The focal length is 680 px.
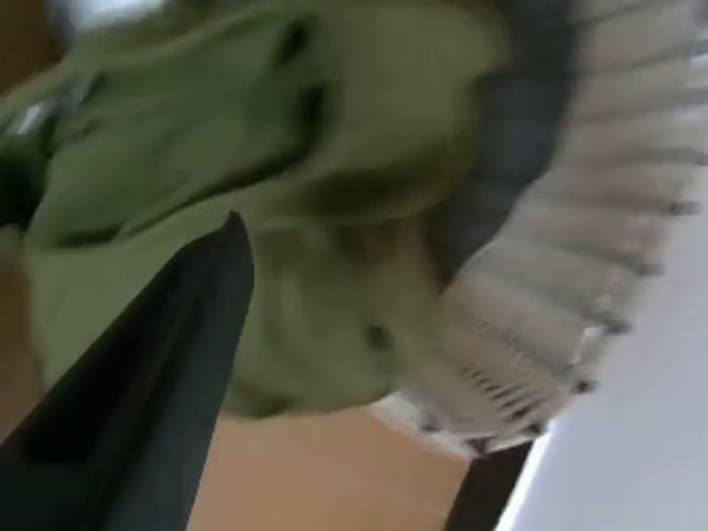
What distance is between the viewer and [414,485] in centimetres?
75.7

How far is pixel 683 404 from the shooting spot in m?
0.596

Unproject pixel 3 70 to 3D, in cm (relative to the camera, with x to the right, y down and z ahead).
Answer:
(-27.4, -15.5, 59.0)

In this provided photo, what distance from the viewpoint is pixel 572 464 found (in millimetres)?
684

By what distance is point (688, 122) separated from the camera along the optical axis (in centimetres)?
34.3

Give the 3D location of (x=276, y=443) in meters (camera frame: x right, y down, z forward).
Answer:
(-0.074, 0.179, 0.696)

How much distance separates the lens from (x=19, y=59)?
0.593 metres

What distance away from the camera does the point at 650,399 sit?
63.0 centimetres

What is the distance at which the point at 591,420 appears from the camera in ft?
2.242

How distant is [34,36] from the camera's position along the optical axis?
0.595 meters

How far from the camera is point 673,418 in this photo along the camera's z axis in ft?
1.968

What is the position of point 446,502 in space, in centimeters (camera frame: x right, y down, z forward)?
(10.8, 27.3, 77.2)
